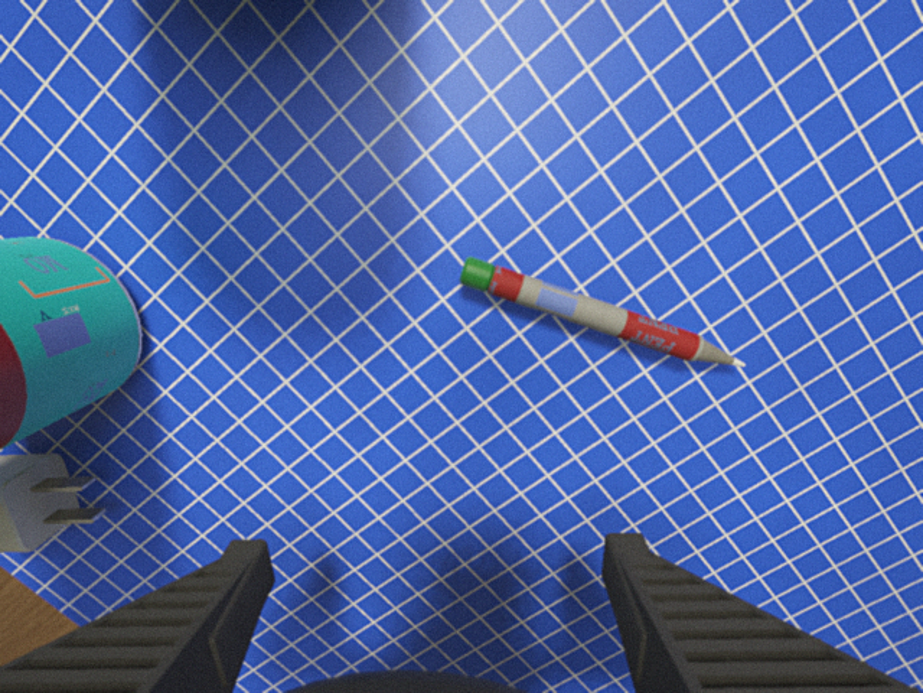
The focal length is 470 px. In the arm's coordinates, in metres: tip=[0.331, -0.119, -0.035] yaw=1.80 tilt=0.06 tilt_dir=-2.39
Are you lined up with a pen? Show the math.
Pen: pixel (590, 312)
Where the gripper would land: (449, 454)
Gap right in the picture ≈ 0.044 m
Gap up in the picture ≈ 0.052 m
Picture right, in the arm's axes = (cos(yaw), sin(yaw)) = (cos(1.80), sin(1.80)) = (-0.227, 0.974)
Picture up, in the arm's axes = (-sin(yaw), cos(yaw)) = (-0.974, -0.227)
Move = gap right × picture right + gap up × picture up = 0.044 × (-0.227, 0.974) + 0.052 × (-0.974, -0.227) = (-0.061, 0.031) m
Goal = tip + move = (0.331, -0.119) + (-0.061, 0.031) = (0.270, -0.088) m
Distance to move = √((-0.061)² + 0.031²) = 0.068 m
Lined up (within 0.02 m)? 0.068 ≥ 0.02, so no
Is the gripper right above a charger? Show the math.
Charger: pixel (35, 500)
Where the gripper would land: (449, 454)
Gap right in the picture ≈ -0.139 m
Gap up in the picture ≈ -0.008 m
Picture right, in the arm's axes = (cos(yaw), sin(yaw)) = (cos(1.80), sin(1.80)) = (-0.227, 0.974)
Picture up, in the arm's axes = (-sin(yaw), cos(yaw)) = (-0.974, -0.227)
Move = gap right × picture right + gap up × picture up = -0.139 × (-0.227, 0.974) + (-0.008) × (-0.974, -0.227) = (0.039, -0.134) m
Goal = tip + move = (0.331, -0.119) + (0.039, -0.134) = (0.370, -0.253) m
Distance to move = √(0.039² + (-0.134)²) = 0.140 m
Lined up (within 0.02 m)? 0.140 ≥ 0.02, so no
